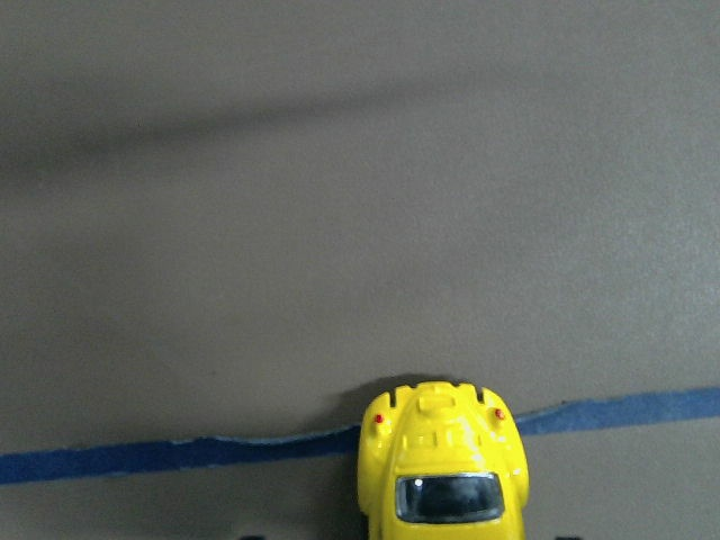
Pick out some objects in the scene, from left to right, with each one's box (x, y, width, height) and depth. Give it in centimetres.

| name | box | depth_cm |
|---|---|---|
| blue tape strip | [0, 387, 720, 98] | 15.6 |
| yellow toy car | [358, 381, 171, 159] | 13.1 |

